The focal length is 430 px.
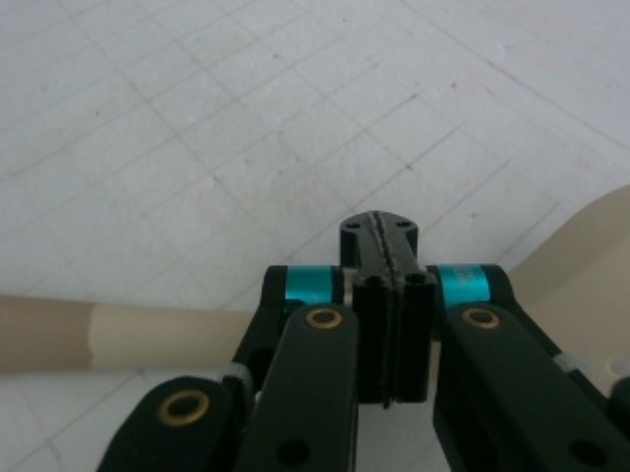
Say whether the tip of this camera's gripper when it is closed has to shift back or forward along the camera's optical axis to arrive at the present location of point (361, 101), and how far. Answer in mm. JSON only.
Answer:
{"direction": "forward", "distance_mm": 34}

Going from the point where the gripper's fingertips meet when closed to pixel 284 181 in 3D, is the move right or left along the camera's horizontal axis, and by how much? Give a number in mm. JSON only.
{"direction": "left", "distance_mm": 22}

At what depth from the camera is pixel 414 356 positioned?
0.241 feet

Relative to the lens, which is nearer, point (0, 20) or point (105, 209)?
point (105, 209)

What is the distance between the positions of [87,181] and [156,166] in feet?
0.07

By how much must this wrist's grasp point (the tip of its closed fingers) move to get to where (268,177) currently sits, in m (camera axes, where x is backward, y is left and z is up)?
(-0.021, 0.027, 0.024)

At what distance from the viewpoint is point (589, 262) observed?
9.9 centimetres

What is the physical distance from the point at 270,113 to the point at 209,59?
35mm

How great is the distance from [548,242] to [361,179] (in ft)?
0.18

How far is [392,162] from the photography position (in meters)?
0.13

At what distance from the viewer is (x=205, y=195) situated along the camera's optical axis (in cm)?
13.1

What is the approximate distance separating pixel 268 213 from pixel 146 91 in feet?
0.22

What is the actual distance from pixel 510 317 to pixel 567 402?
0.055 ft

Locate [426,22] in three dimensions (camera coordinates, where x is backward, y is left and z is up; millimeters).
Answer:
(-163, -43, 83)

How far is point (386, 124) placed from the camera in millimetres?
141

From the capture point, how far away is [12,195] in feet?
0.44

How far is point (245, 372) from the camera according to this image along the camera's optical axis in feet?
0.21

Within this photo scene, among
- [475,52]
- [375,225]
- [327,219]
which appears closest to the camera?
[375,225]

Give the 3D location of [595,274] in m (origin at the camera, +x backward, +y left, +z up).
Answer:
(-0.097, -0.066, -0.009)

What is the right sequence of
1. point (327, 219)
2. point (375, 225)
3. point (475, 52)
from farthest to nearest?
point (475, 52) → point (327, 219) → point (375, 225)

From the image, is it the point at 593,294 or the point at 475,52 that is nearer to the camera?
the point at 593,294

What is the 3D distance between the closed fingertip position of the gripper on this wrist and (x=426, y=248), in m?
0.02

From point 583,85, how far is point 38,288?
0.18 m

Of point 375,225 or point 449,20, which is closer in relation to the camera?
point 375,225

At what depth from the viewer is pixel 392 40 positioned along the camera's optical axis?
6.27 inches

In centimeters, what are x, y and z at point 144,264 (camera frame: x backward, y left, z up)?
(-12.1, 4.7, -0.8)

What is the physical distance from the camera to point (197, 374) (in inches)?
3.85
